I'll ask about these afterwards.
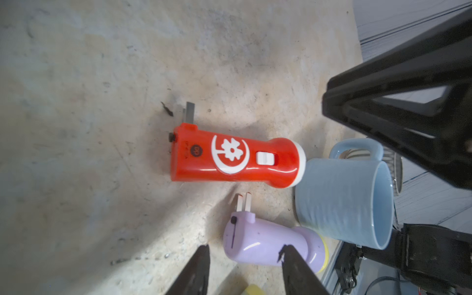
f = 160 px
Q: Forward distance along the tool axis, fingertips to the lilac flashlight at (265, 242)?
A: About 2.9 cm.
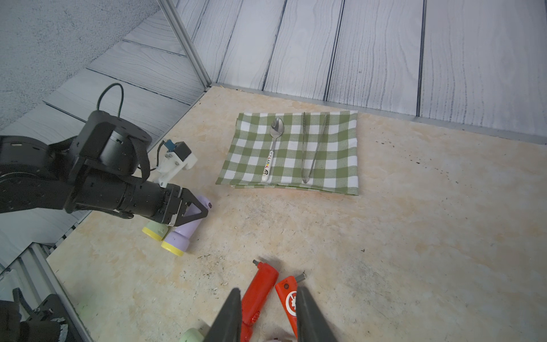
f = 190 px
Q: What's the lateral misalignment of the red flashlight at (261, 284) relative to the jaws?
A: 1.5 cm to the left.
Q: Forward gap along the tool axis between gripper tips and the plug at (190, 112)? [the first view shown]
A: About 6.5 cm.
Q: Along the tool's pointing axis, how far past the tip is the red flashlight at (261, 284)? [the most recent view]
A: About 14.9 cm.
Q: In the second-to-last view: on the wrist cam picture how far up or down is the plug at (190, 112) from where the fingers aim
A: 5.9 cm up.
